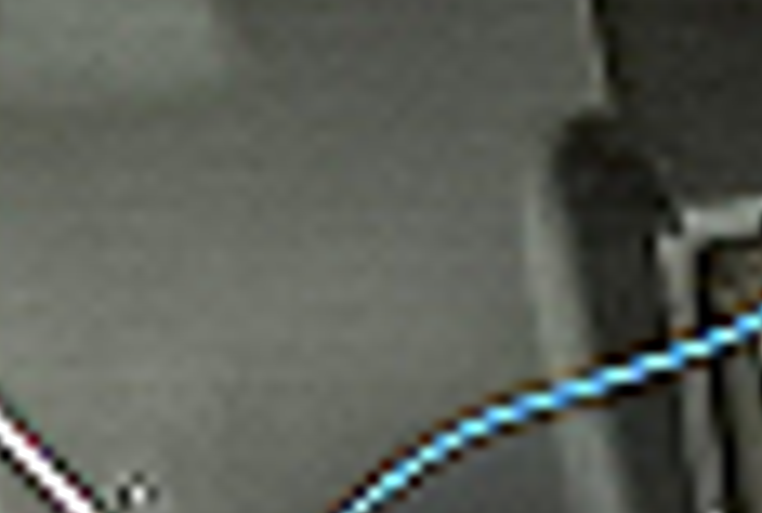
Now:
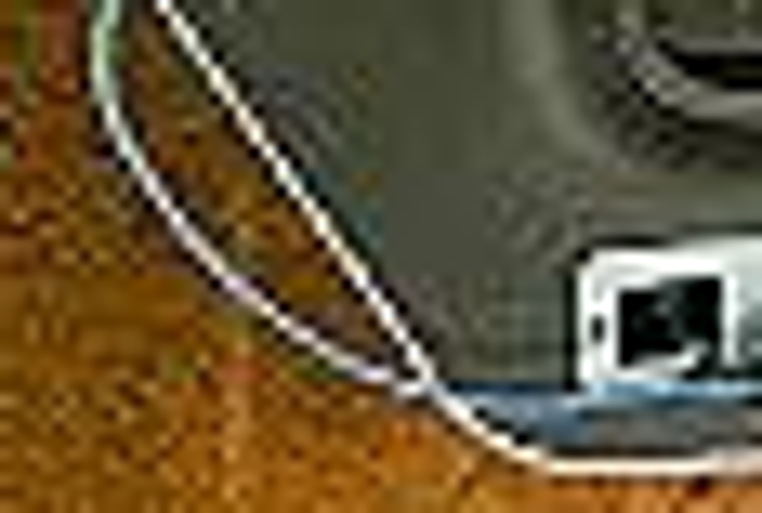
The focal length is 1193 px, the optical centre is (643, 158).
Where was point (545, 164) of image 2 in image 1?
out of view
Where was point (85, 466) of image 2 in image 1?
out of view
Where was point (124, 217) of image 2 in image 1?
out of view
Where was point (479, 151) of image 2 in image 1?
out of view
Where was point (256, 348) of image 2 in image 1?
out of view
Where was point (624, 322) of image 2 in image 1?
out of view
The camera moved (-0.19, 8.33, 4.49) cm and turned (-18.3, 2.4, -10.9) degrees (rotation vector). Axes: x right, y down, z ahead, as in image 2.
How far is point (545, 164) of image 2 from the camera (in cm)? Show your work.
Match in image 1: out of view, so can't triangulate
Estimated depth ≈ 39.0 cm
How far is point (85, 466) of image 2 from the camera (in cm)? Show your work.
Match in image 1: out of view, so can't triangulate
Estimated depth ≈ 69.4 cm
